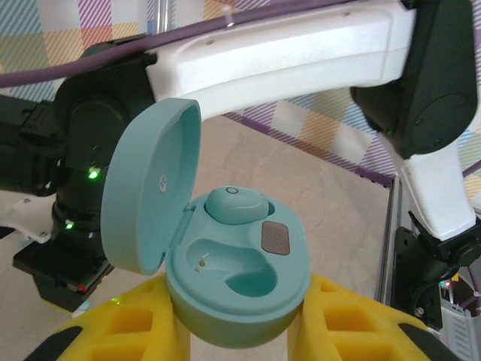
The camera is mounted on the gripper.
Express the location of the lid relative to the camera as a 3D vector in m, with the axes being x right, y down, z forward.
(-0.021, 0.013, 0.065)

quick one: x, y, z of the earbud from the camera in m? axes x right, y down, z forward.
(-0.002, 0.007, 0.094)

